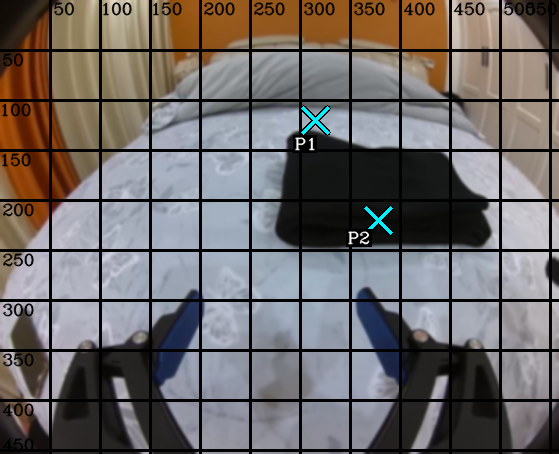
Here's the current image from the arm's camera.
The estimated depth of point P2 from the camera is 20.4 cm.
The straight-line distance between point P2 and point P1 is 54.9 cm.
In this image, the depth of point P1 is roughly 62.3 cm.
